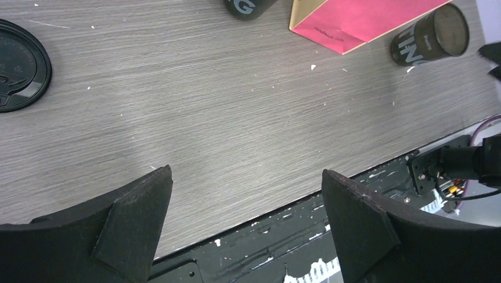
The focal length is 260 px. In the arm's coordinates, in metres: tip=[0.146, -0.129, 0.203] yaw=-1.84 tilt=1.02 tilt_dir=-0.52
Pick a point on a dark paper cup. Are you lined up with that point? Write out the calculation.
Dark paper cup: pixel (433, 39)
Where the gripper would land if it went straight down: (190, 171)
Offset right in the picture: about 0.353 m
Offset up in the picture: about 0.205 m
Picture right, in the arm's axes = (cos(yaw), sin(yaw)) = (cos(-1.84), sin(-1.84)) = (-0.266, -0.964)
Picture up, in the arm's axes = (-sin(yaw), cos(yaw)) = (0.964, -0.266)
Move = offset right * picture right + offset up * picture up = 0.353 * (-0.266, -0.964) + 0.205 * (0.964, -0.266) = (0.104, -0.395) m
Goal = tip + move = (0.146, -0.129) + (0.104, -0.395) = (0.250, -0.524) m
Length of the move = sqrt(0.104^2 + (-0.395)^2) = 0.408 m
Lined up (within 0.02 m)? 0.408 >= 0.02, so no
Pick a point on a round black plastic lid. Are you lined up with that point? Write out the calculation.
Round black plastic lid: pixel (25, 61)
Where the gripper would land if it went straight down: (190, 171)
Offset right in the picture: about -0.176 m
Offset up in the picture: about 0.112 m
Picture right, in the arm's axes = (cos(yaw), sin(yaw)) = (cos(-1.84), sin(-1.84)) = (-0.266, -0.964)
Picture up, in the arm's axes = (-sin(yaw), cos(yaw)) = (0.964, -0.266)
Move = offset right * picture right + offset up * picture up = -0.176 * (-0.266, -0.964) + 0.112 * (0.964, -0.266) = (0.155, 0.140) m
Goal = tip + move = (0.146, -0.129) + (0.155, 0.140) = (0.301, 0.011) m
Length of the move = sqrt(0.155^2 + 0.140^2) = 0.209 m
Lined up (within 0.02 m)? 0.209 >= 0.02, so no
